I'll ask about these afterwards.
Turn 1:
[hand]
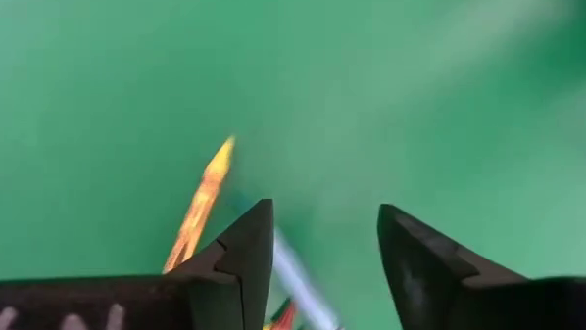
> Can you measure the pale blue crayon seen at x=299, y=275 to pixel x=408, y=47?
around 6.5 in
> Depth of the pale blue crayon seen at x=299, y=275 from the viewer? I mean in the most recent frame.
around 7.4 in
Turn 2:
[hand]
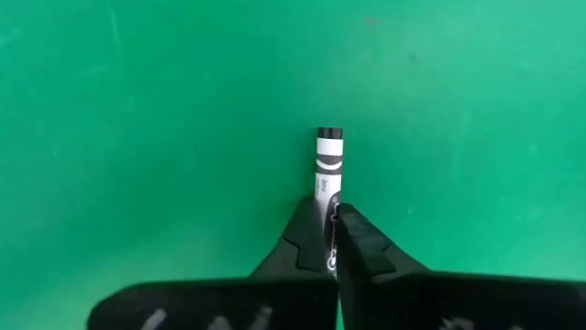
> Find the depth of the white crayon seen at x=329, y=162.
around 4.1 in
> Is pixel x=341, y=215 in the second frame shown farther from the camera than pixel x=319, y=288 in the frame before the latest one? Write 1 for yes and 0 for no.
0
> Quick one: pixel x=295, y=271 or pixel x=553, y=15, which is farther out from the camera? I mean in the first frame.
pixel x=553, y=15
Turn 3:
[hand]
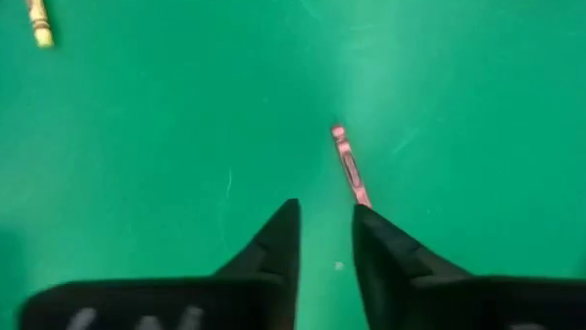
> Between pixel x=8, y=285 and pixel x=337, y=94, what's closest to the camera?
pixel x=337, y=94
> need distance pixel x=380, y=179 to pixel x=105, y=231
around 9.1 in
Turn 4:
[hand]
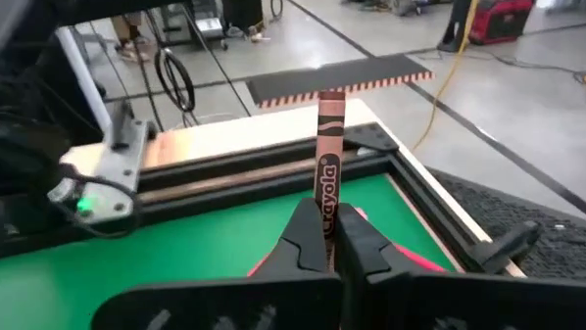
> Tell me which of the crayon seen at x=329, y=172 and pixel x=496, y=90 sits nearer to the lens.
the crayon seen at x=329, y=172
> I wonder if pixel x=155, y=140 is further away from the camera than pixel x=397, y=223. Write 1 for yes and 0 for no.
1
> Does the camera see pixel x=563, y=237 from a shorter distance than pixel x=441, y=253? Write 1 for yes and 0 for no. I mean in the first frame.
0
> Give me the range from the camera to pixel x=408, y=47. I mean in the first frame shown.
around 8.5 in
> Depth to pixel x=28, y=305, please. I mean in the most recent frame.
around 10.4 in
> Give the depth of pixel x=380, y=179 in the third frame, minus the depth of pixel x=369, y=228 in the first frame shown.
1.5 in
